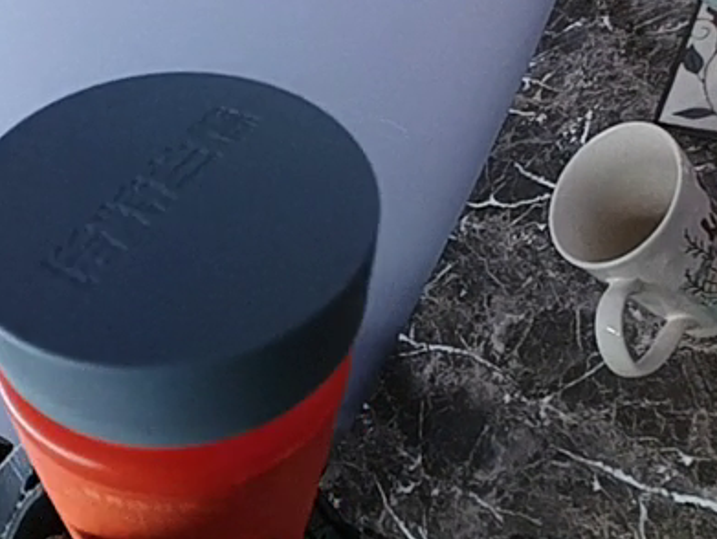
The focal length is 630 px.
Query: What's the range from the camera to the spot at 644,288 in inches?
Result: 12.9 inches
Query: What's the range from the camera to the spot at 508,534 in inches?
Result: 17.5 inches
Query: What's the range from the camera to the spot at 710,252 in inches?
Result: 12.6 inches
